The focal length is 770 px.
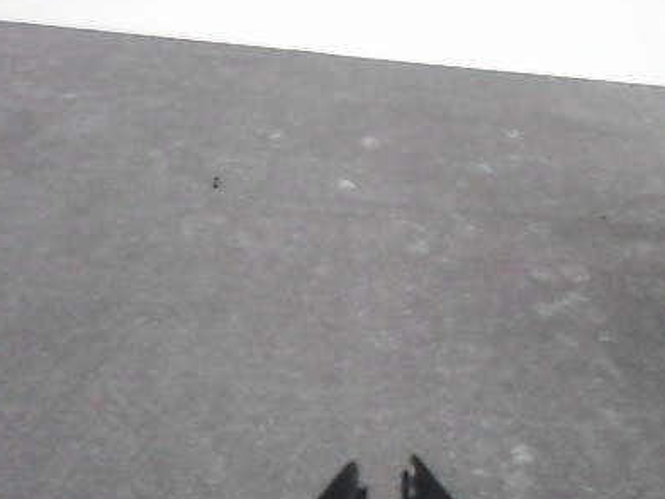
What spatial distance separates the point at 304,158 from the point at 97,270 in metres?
0.18

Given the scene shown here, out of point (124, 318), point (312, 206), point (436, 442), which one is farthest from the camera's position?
point (312, 206)

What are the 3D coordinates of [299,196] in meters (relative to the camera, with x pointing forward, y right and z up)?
(0.462, -0.019, 0.032)

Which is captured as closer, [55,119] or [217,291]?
[217,291]

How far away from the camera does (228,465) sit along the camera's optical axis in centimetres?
27.1

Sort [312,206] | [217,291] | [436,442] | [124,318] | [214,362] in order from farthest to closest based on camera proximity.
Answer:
[312,206], [217,291], [124,318], [214,362], [436,442]

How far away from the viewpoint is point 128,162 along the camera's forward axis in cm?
48.3

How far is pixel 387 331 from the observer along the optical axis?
34.9 cm

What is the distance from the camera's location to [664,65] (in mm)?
711

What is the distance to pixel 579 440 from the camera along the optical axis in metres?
0.29

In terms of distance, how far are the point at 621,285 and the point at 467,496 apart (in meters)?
0.18

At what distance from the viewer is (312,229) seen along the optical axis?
16.81 inches

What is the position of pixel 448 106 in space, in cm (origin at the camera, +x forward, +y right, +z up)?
(62.8, 9.4, 11.6)

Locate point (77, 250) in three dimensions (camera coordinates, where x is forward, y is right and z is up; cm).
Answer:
(38.9, -12.5, -0.1)

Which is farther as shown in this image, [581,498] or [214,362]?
[214,362]

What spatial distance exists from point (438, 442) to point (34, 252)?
0.719ft

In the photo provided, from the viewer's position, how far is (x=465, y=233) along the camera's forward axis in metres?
0.44

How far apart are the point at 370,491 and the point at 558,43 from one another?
1.807 ft

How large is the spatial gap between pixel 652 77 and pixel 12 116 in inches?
21.44

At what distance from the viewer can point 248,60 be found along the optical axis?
0.68 metres

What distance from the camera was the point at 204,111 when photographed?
56.7 centimetres

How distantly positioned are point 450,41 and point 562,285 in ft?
1.22

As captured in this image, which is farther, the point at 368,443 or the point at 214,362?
the point at 214,362
